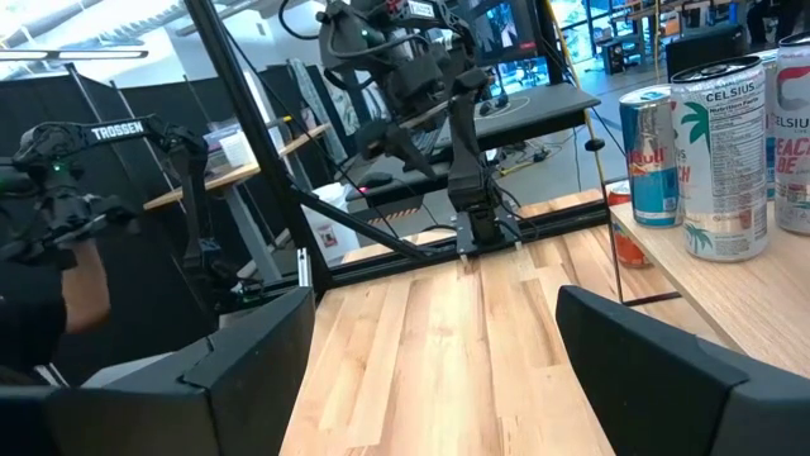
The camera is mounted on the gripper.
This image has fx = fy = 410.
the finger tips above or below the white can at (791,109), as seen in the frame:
below
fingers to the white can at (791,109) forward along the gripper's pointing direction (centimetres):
22
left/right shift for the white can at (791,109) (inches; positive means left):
-11
